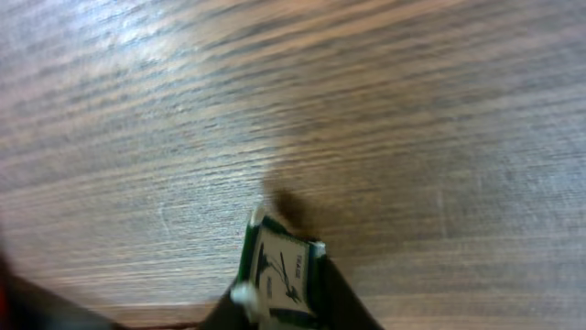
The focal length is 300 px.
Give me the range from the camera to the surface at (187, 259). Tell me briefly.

The camera is separated from the surface at (187, 259) by 4.2 in.

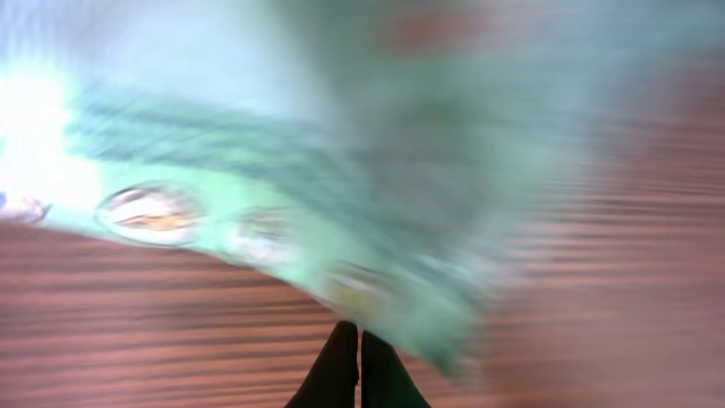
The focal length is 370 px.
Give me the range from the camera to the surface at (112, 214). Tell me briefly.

The camera is separated from the surface at (112, 214) by 3.2 in.

